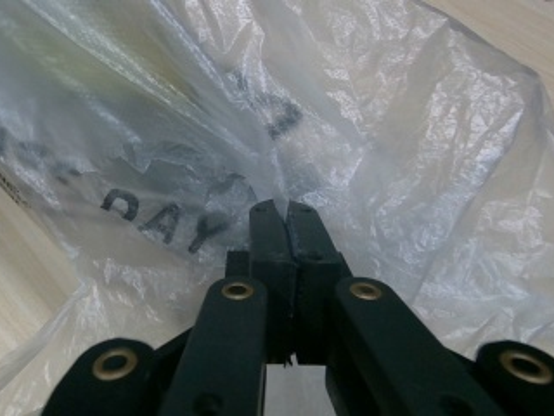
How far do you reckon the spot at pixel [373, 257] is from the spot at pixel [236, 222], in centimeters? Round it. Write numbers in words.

Seven centimetres.

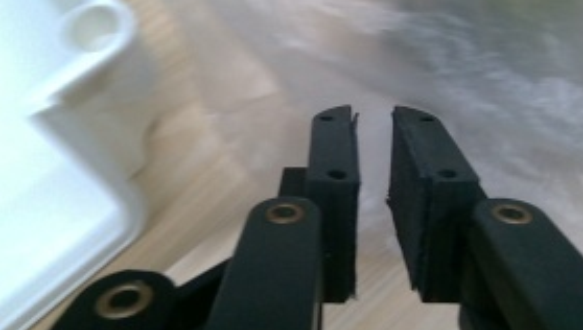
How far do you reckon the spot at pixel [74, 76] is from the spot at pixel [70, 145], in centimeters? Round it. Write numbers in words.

Two centimetres.

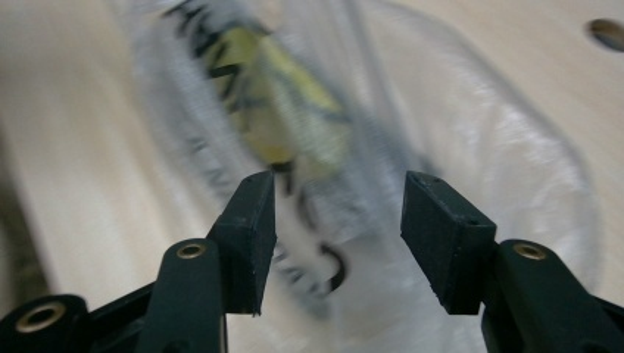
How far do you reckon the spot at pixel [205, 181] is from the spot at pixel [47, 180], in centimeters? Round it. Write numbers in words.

Eleven centimetres.

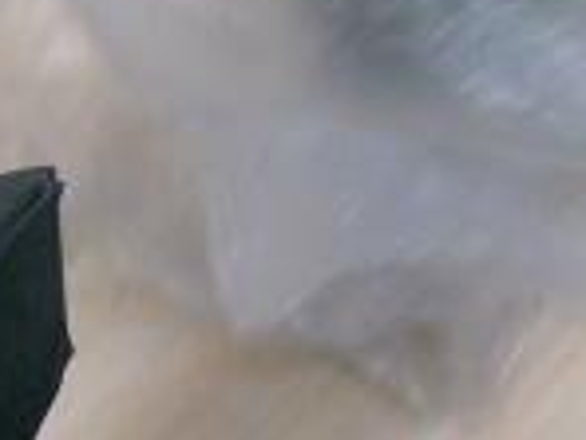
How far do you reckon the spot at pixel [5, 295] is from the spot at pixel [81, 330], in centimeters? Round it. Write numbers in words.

Ten centimetres.

